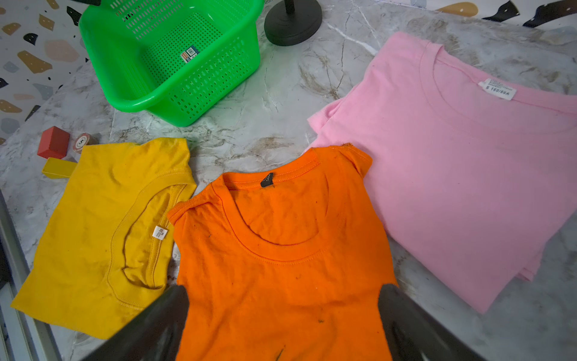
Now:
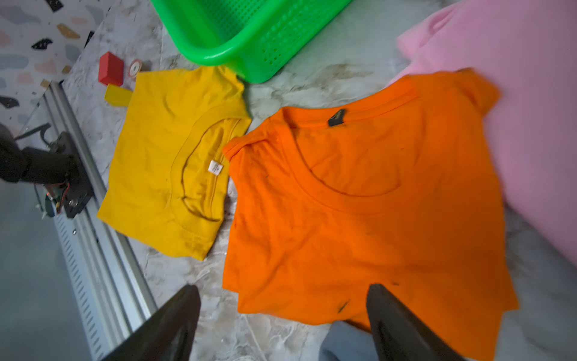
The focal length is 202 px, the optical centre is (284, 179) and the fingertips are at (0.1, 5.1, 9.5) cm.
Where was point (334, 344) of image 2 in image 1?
out of view
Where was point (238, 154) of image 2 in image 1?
[182, 218]
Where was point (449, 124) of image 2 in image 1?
[341, 182]
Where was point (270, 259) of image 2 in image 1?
[212, 319]
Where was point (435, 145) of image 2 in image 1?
[336, 198]
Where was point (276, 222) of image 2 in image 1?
[218, 280]
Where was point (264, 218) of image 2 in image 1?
[206, 277]
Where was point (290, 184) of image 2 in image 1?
[230, 241]
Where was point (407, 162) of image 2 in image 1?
[321, 212]
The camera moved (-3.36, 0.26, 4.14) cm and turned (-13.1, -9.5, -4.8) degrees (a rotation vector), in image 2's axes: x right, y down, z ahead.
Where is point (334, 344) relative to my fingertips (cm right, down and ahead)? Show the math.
In image 1: out of view, so can't triangulate
Depth by eye: about 17.7 cm
Right of the camera: about 4.4 cm
Down from the camera: about 13.5 cm
Offset = (right, down, depth) - fingertips = (4.4, 13.5, 17.7) - (0.1, 5.1, 9.5) = (4.3, 8.4, 8.2) cm
Between the fingers? no
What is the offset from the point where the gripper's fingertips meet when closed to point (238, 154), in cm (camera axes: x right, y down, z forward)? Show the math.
In image 1: (182, 218)
Lens distortion: small
Corrected for the turn = (182, 218) rotated by (13.1, 9.5, 4.8) degrees = (221, 164)
Shift in x = 221 - 238 = -17 px
Pixels from centre = 221 - 284 = -63 px
Depth = (focal length * move right - pixels from centre * move ahead) / shift = (202 * (-3.36) - (-63) * 4.14) / (-17) = (-678.72 - (-260.82)) / (-17) = -417.9 / (-17) = 24.6 cm
Right of the camera: about -5.5 cm
Down from the camera: about -2.8 cm
Offset = (right, down, depth) - fingertips = (-5.5, -2.8, 24.6) - (0.1, 5.1, 9.5) = (-5.6, -7.9, 15.1) cm
Between the fingers? no
